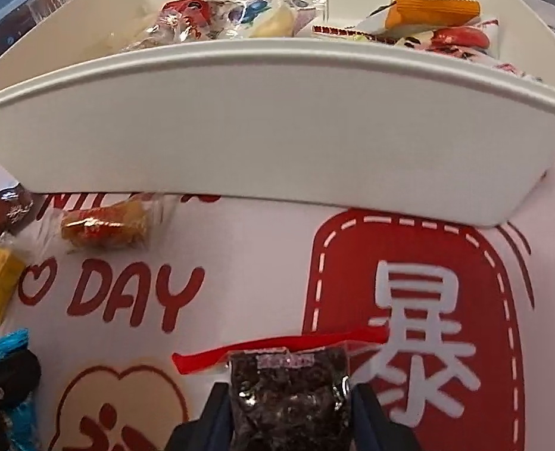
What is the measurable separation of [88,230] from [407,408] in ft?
0.525

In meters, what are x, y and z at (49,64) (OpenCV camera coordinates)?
(-0.166, -0.128, 0.212)

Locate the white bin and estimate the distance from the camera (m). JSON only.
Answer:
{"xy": [268, 144], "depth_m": 0.142}

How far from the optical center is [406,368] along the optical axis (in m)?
0.125

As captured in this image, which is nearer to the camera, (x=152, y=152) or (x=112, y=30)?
(x=152, y=152)

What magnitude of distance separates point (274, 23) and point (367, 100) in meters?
0.166

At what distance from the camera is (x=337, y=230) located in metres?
0.165

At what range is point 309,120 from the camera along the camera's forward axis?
0.127m

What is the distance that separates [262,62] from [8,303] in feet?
0.594

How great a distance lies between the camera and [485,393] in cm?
11.4

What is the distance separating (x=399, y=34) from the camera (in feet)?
0.672

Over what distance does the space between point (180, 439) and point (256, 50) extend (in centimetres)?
11.4

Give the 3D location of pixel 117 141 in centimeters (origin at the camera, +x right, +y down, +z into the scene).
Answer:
(-7.2, -4.1, 15.2)

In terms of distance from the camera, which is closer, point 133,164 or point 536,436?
point 536,436

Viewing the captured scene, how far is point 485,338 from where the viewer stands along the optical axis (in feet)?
0.418

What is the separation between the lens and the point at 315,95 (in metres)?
0.116

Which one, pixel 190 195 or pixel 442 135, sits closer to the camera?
pixel 442 135

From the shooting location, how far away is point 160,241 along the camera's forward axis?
17.1cm
